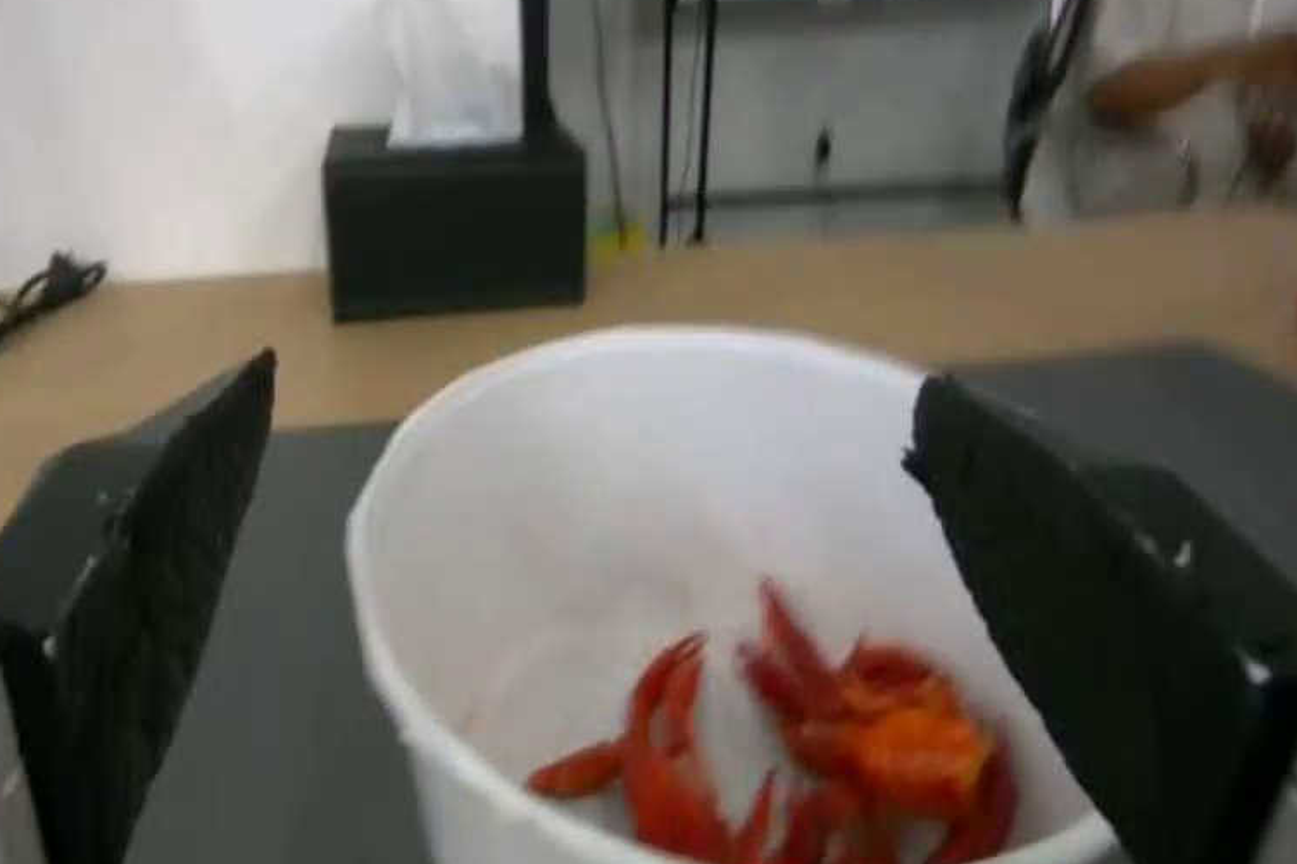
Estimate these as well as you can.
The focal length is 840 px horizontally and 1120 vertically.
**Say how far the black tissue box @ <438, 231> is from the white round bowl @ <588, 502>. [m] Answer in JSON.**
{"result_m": 0.337}

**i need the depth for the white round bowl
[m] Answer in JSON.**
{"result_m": 0.352}

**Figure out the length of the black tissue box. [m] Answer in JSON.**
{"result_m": 0.200}

